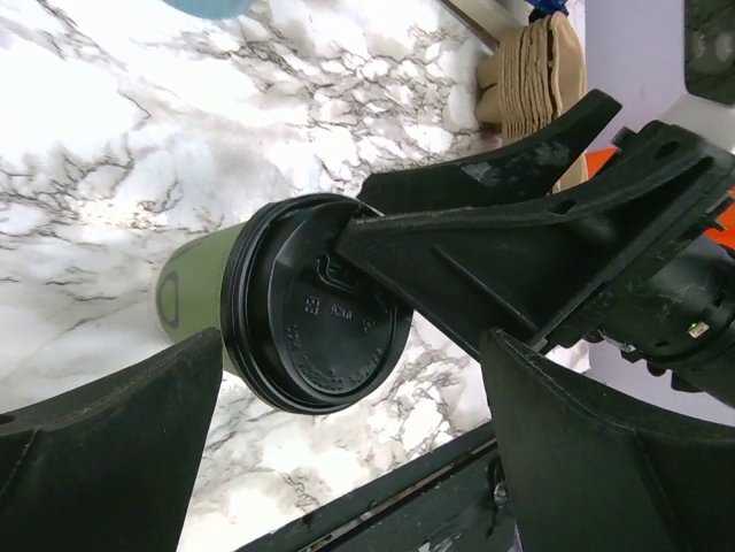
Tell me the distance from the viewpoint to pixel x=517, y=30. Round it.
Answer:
I'd say 43 cm.
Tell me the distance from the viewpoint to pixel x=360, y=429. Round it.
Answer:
I'd say 35 cm.
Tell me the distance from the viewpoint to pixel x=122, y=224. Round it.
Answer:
I'd say 22 cm.
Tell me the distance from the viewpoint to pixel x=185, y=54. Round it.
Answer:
I'd say 25 cm.
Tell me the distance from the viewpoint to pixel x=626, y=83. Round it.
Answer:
I'd say 74 cm.
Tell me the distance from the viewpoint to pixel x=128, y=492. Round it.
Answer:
I'd say 9 cm.
